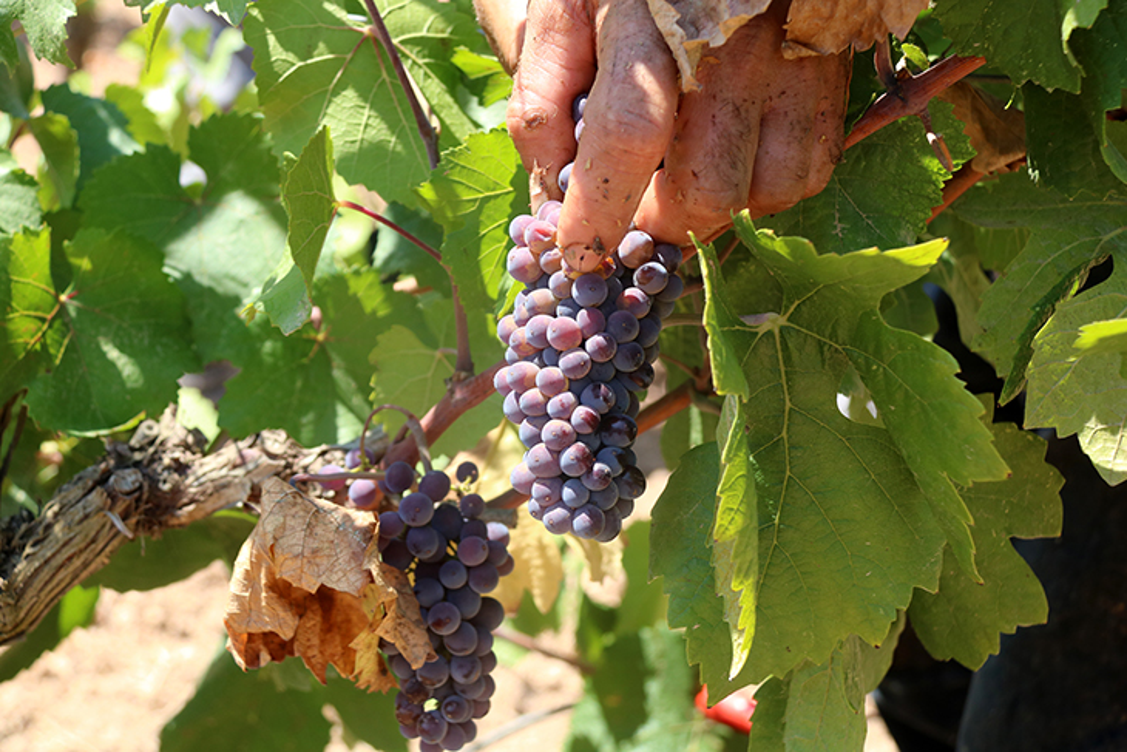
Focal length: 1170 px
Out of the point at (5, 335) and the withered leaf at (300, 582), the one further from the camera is the point at (5, 335).
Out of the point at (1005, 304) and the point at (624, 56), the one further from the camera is the point at (1005, 304).
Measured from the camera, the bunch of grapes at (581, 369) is 38.0 cm away.
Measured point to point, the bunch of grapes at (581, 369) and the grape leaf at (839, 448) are 10.3 cm apart.
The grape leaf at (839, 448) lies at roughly 41.5 cm from the camera.
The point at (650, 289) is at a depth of 38.7 cm.
